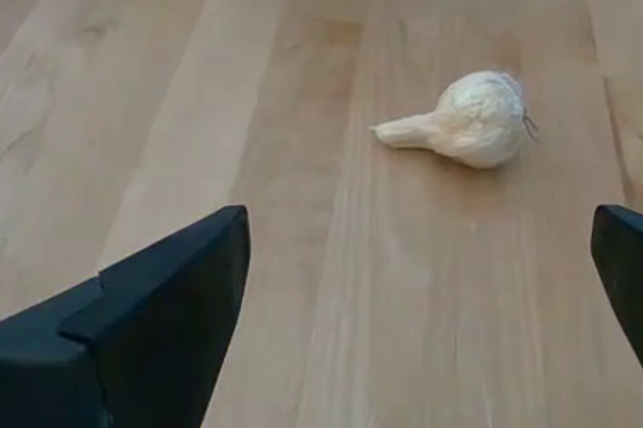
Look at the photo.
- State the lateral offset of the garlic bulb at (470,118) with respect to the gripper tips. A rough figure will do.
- 3 cm to the right
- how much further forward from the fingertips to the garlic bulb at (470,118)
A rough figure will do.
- 14 cm
